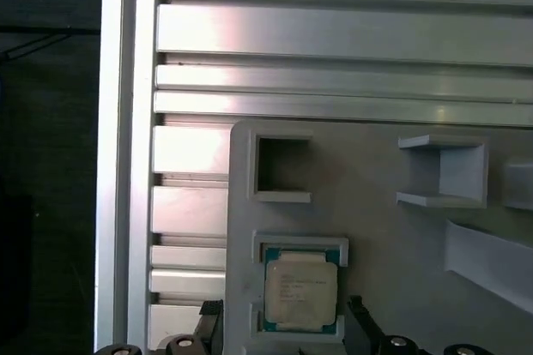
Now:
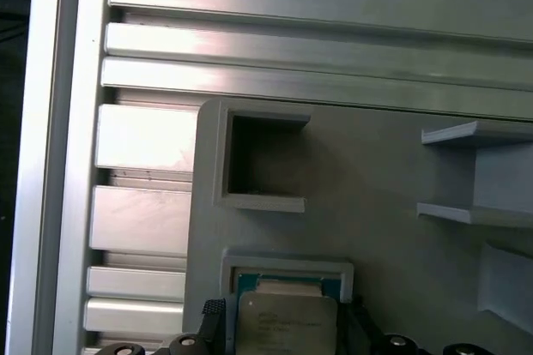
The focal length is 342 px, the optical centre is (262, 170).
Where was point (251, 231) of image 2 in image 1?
[270, 216]
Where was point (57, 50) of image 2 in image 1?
[121, 87]
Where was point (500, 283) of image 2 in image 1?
[458, 249]
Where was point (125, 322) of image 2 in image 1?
[180, 287]
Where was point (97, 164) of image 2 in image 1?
[154, 170]
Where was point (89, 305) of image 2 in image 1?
[153, 274]
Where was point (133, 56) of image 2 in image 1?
[177, 88]
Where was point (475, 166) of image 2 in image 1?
[440, 162]
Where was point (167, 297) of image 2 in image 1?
[212, 267]
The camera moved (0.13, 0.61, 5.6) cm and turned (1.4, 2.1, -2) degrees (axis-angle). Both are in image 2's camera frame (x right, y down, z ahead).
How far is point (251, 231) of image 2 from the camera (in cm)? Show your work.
In image 1: (270, 216)
Lens distortion: small
With the camera's turn undone = (270, 216) rotated by (-1.4, -2.1, 2) degrees = (256, 225)
Shift in y = 225 - 231 = -6 px, too small to triangulate
Depth: about 16.1 cm
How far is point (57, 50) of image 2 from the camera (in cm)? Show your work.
In image 1: (121, 87)
Lens distortion: small
With the camera's turn undone = (121, 87) rotated by (-1.4, -2.1, 2) degrees = (110, 89)
Shift in x = 110 - 57 = 53 px
Pixels from centre = 110 - 262 = -152 px
Depth = (focal length * move right - pixels from centre * move ahead) / shift = (342 * 0.13 - (-152) * 5.6) / 53 = (44.46 - (-851.2)) / 53 = 895.66 / 53 = 16.9 cm
